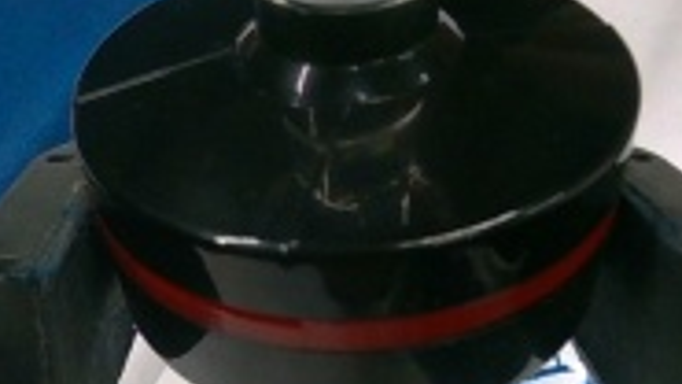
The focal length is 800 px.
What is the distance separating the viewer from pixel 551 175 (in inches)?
2.98

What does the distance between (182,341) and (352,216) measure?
24 mm

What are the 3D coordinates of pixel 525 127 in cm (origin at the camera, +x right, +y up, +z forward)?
(1.8, 0.6, 8.0)

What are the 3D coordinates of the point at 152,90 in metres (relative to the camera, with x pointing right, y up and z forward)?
(-0.021, 0.011, 0.088)

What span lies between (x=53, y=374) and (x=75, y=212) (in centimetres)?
1.9

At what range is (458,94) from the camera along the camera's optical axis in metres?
0.084

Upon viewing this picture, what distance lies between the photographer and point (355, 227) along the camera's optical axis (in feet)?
0.235

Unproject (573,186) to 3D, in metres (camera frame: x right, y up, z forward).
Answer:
(0.021, 0.000, 0.075)

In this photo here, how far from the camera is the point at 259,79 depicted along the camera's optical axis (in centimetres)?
8.5

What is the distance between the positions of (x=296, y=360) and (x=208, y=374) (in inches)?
0.48

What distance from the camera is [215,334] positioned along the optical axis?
79 millimetres

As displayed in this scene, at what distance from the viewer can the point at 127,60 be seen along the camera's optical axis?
0.092 meters

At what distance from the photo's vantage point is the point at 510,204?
0.073 m

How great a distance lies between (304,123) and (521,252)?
2.5 centimetres

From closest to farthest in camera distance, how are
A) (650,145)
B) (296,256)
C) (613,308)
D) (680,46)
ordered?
(296,256), (613,308), (650,145), (680,46)

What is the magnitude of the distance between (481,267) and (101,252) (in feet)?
0.143

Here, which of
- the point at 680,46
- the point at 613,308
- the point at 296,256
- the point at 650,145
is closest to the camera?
the point at 296,256

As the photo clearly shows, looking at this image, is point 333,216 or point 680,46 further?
point 680,46

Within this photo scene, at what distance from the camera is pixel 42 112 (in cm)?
20.8

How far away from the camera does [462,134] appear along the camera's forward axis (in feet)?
0.262

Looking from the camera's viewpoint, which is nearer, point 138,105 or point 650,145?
point 138,105
